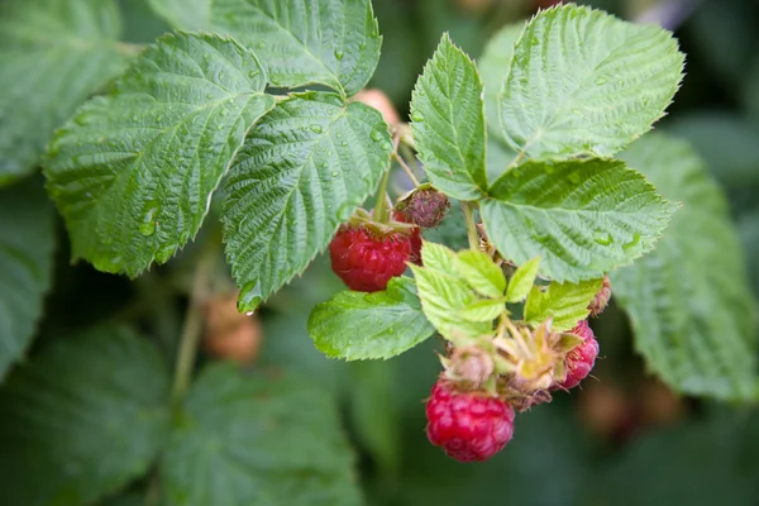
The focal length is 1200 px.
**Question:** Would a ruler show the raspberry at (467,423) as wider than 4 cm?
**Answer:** no

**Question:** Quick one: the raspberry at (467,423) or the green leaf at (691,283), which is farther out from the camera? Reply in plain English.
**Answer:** The green leaf is more distant.

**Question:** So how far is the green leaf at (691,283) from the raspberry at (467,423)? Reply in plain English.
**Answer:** Somewhere around 13.7 cm.

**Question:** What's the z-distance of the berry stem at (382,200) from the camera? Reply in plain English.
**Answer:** 25.3 cm from the camera.

